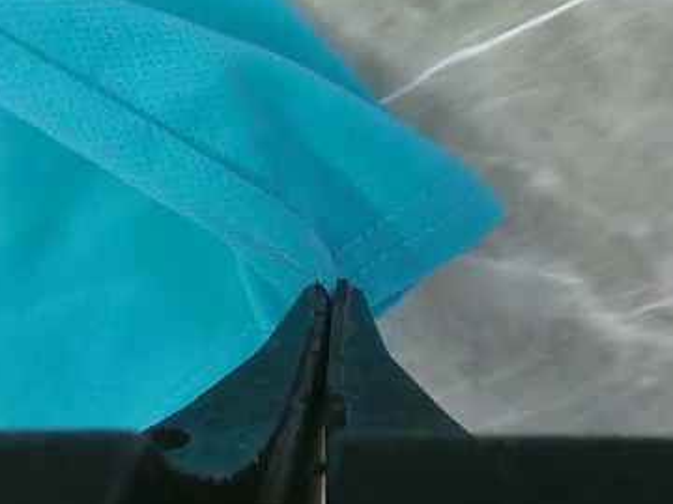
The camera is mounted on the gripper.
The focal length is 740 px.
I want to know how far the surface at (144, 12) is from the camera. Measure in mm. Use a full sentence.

The depth of the surface at (144, 12) is 157 millimeters.

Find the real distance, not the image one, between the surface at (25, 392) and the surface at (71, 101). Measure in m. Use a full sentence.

From the surface at (25, 392) to the surface at (71, 101) it is 0.085 meters.

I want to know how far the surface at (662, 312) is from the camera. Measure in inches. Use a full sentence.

Relative to the camera, the surface at (662, 312) sits at a depth of 8.8 inches.

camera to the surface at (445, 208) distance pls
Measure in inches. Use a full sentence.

The depth of the surface at (445, 208) is 7.2 inches.

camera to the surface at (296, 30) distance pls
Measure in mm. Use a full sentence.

The surface at (296, 30) sits 173 millimeters from the camera.

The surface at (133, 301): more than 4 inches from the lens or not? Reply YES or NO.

YES

